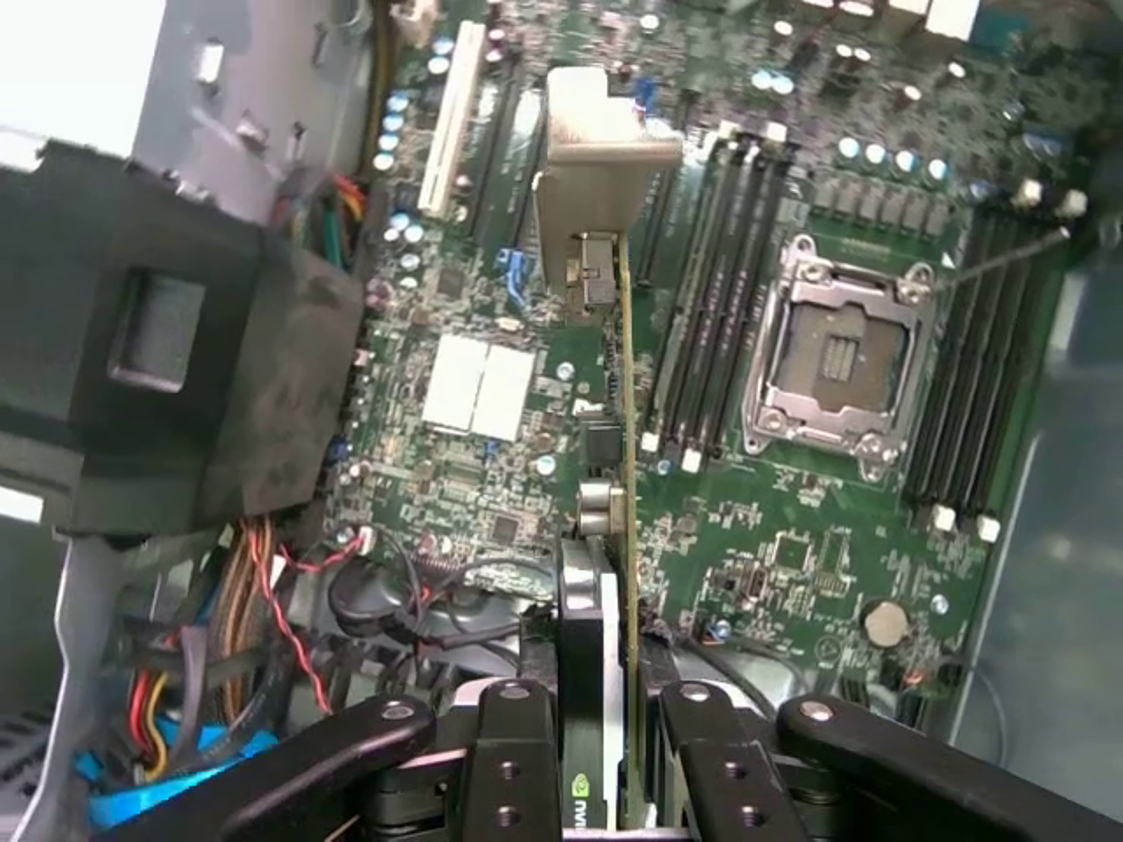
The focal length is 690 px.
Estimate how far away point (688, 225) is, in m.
0.316
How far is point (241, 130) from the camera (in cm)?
22.5
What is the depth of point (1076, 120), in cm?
31.2
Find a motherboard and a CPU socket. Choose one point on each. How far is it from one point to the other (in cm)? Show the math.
Motherboard: pixel (848, 253), depth ≈ 31.5 cm
CPU socket: pixel (844, 337), depth ≈ 31.5 cm
Offset in the image plane ≈ 3.9 cm
Depth offset = 31.5 - 31.5 = 0.0 cm
Straight-line distance = √(offset in the image plane² + depth offset²) = √(3.9² + 0.0²) = 3.9 cm
